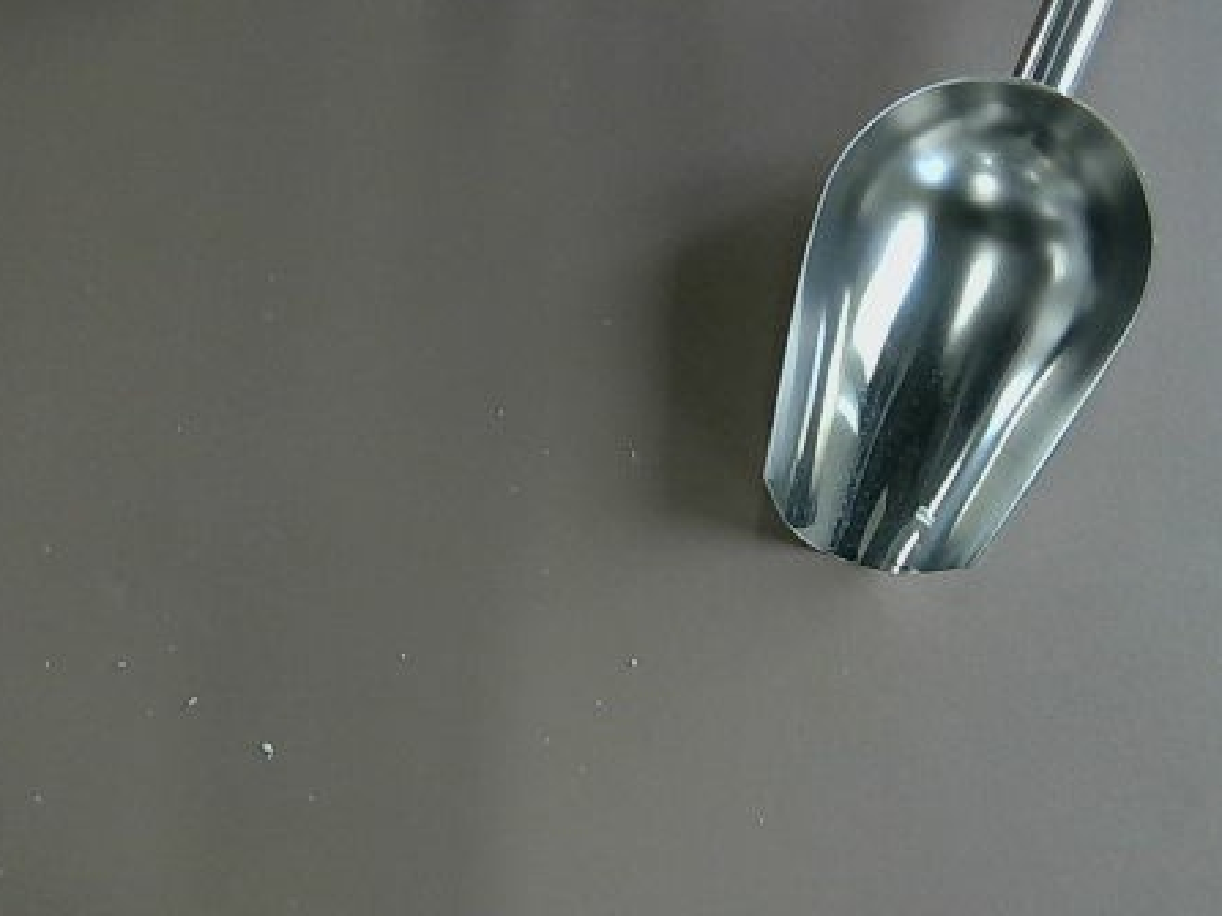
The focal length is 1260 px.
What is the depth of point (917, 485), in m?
0.380
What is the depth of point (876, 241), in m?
0.380
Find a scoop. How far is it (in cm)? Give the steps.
Position in the image: (974, 263)
Edges: (861, 131), (1146, 209)
Span in the image = √((1146 − 861)² + (209 − 131)²) = 295 px
Actual span ≈ 8.5 cm
Distance from the camera = focal length × actual span ÷ span in the image = 1260 × 8.5 ÷ 295 = 36.3 cm
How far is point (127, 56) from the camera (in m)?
0.402
